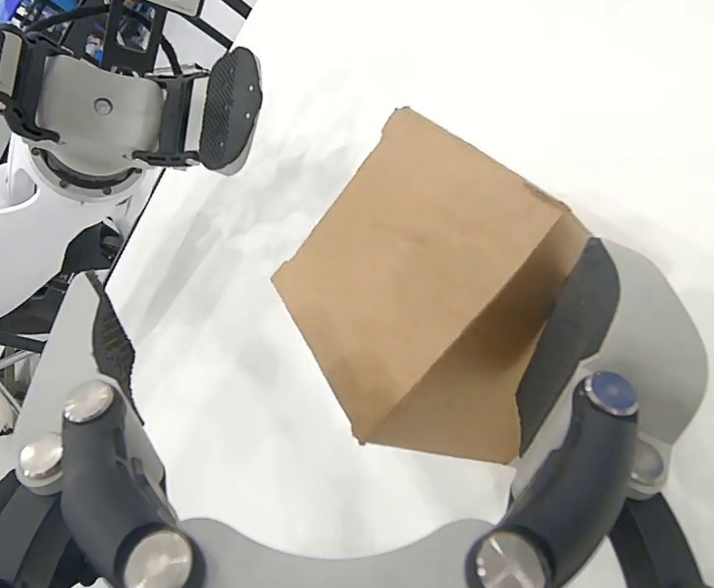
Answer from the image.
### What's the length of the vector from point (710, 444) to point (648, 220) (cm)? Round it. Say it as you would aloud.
eight centimetres

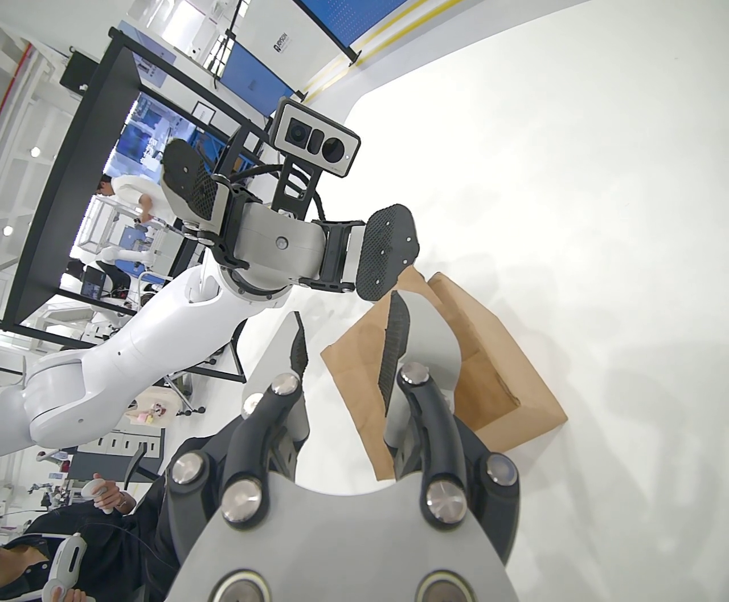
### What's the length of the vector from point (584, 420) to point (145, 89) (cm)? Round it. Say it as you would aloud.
one hundred twenty-one centimetres

